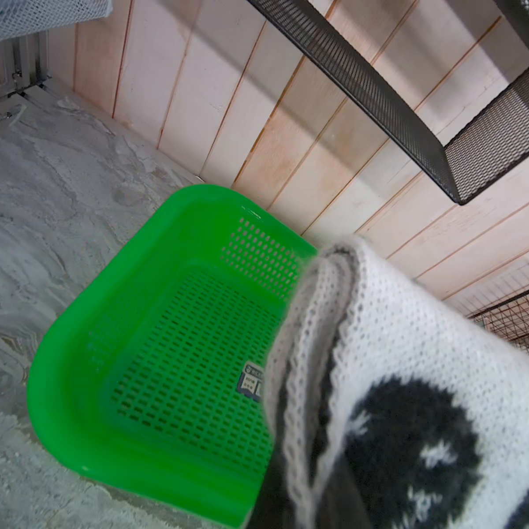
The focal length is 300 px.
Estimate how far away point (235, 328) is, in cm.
35.9
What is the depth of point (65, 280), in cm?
28.8
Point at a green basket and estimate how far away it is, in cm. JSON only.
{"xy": [142, 414], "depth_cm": 27.1}
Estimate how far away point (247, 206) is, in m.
0.335
